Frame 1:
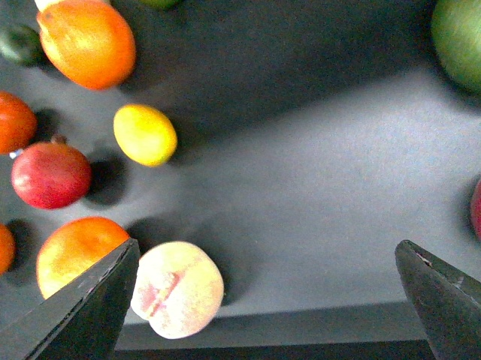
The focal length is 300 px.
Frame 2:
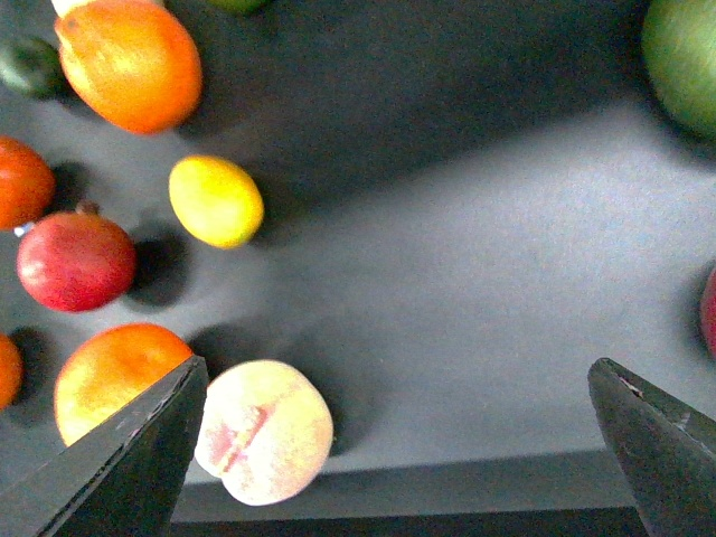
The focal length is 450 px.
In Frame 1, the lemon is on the left.
